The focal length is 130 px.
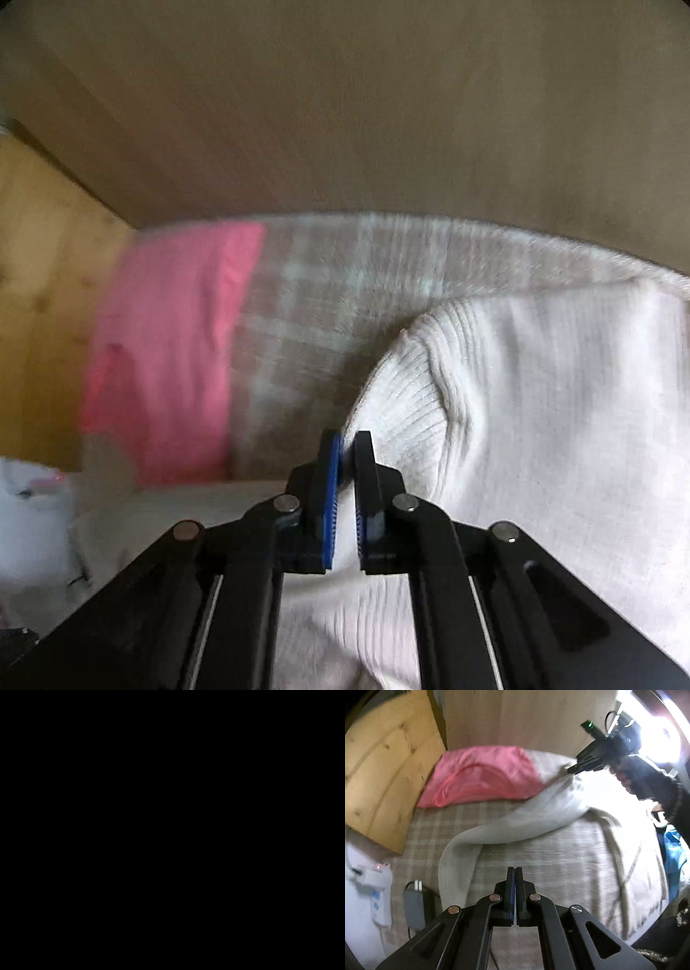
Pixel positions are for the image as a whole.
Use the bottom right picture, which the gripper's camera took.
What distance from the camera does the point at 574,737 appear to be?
32.5cm

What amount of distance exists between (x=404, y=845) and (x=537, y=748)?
46.2 centimetres

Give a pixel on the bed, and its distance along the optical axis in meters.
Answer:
[560, 858], 0.218 meters

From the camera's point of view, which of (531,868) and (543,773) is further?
(543,773)

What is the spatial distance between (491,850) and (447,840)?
0.284ft

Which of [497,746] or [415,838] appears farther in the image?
[497,746]

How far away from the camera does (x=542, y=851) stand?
22.3cm

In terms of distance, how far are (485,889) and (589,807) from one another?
27.8 cm

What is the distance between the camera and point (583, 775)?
0.331m

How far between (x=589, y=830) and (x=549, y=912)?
0.237 meters

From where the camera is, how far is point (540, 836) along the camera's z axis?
236mm

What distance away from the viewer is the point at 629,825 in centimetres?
29.2

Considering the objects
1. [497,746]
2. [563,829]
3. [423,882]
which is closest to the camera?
[423,882]

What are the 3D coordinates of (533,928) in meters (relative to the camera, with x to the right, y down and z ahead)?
(0.028, 0.154, 0.176)

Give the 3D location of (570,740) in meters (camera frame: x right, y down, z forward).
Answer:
(0.185, -0.316, 0.336)

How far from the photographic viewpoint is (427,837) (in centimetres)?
21.6

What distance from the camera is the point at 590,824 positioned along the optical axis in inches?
10.08

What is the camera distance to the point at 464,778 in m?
0.260
